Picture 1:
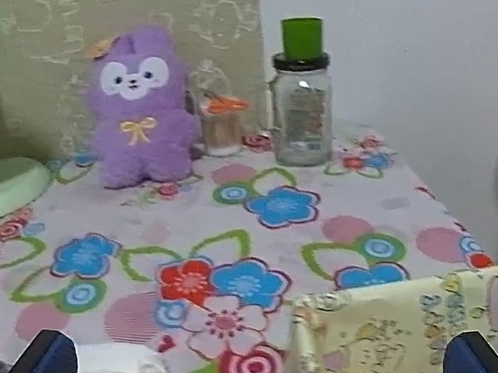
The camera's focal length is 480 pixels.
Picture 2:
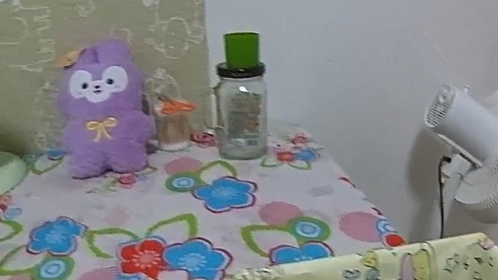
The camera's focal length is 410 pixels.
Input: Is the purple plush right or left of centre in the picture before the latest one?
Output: Left
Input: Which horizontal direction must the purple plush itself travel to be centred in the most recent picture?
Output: Right
